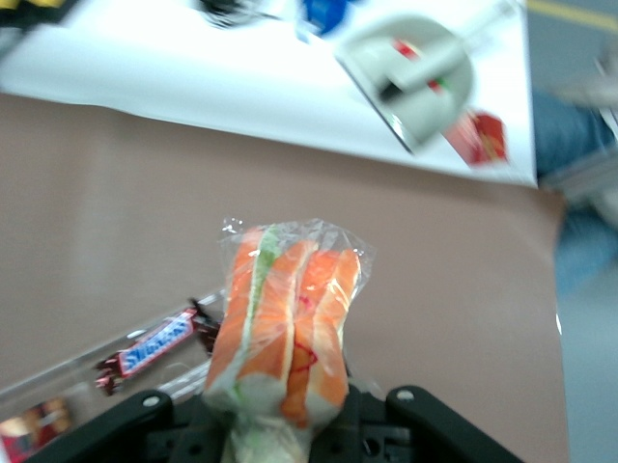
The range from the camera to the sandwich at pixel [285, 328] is 0.11 meters.
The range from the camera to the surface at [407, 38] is 0.67 meters.
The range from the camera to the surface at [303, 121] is 0.60 meters.
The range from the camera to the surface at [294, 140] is 0.59 meters.
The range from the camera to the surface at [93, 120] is 0.53 meters.
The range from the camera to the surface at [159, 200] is 0.52 meters.
